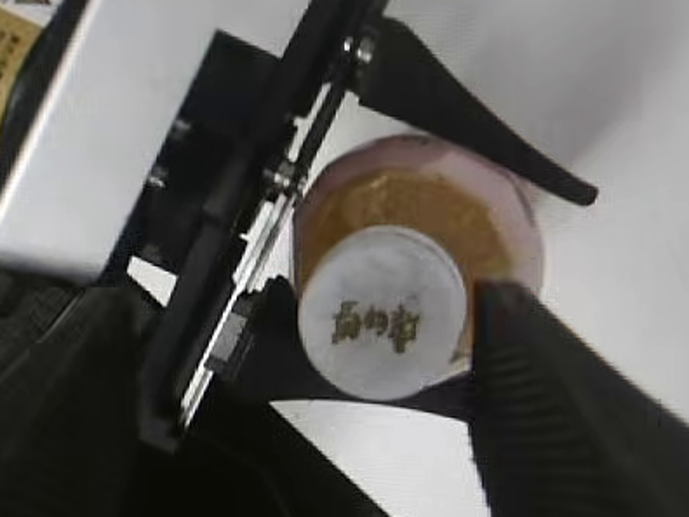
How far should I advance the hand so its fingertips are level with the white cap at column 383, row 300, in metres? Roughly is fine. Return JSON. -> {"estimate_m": 0.03}
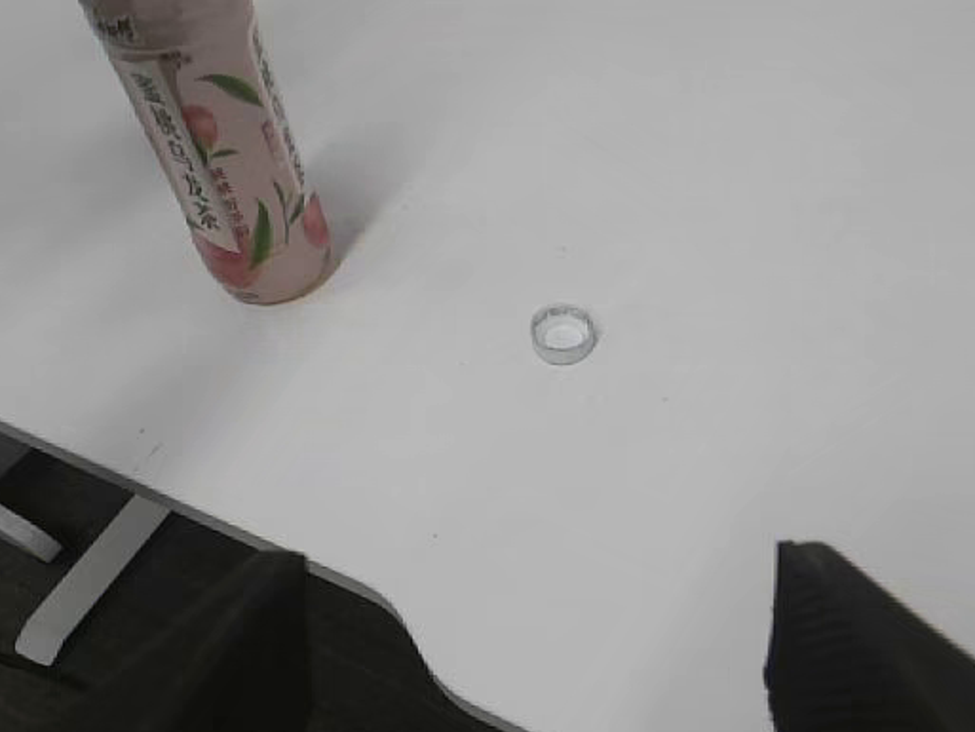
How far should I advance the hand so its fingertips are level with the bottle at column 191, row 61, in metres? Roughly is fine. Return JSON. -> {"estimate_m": 0.28}
